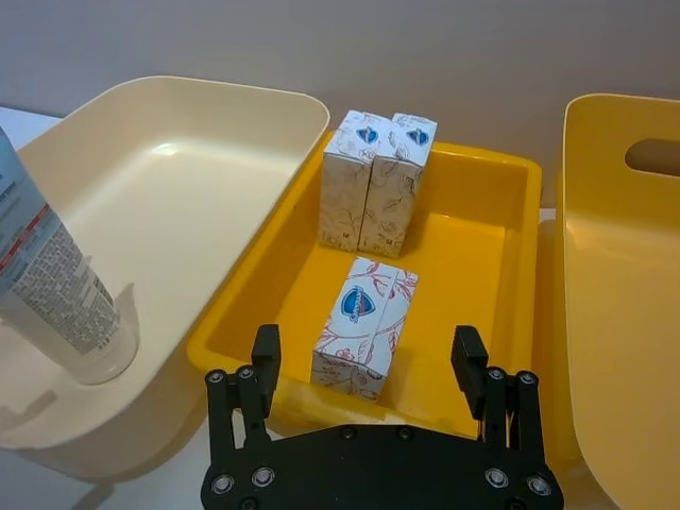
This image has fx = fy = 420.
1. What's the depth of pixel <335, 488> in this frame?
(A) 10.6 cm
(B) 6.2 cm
(A)
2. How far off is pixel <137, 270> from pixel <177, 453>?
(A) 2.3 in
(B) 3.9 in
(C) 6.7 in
(C)
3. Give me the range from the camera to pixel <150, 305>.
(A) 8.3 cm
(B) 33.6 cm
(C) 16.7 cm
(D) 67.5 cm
(B)
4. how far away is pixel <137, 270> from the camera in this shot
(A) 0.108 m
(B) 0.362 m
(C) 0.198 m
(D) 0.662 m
(B)
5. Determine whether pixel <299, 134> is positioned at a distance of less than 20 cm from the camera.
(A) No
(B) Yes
(A)
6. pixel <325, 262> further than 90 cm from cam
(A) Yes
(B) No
(B)
